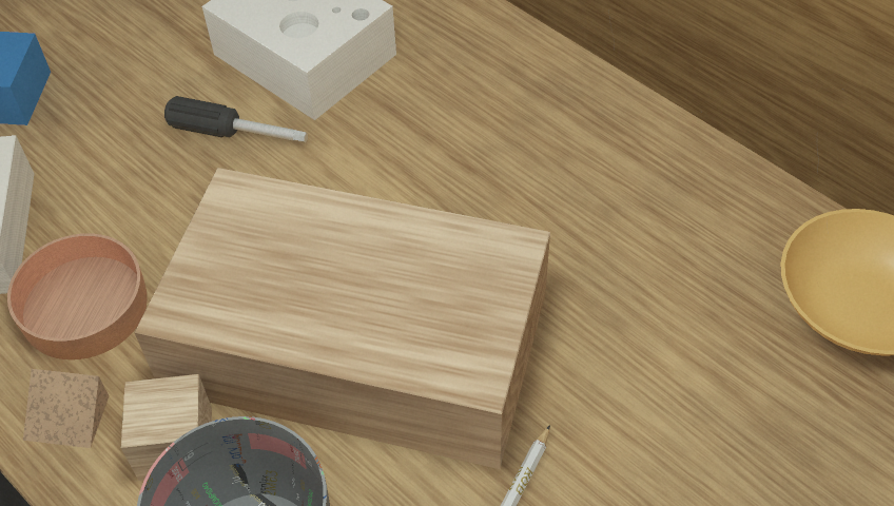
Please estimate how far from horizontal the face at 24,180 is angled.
Approx. 90°.
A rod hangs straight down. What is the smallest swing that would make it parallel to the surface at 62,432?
Approx. 56°.
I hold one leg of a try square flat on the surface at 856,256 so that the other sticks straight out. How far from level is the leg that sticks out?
Approx. 60°.
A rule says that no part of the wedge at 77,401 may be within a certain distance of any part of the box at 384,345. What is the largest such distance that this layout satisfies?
Approx. 3.7 cm.
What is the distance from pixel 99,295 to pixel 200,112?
Approx. 18.0 cm.
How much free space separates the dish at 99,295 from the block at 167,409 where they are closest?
Approx. 6.4 cm.
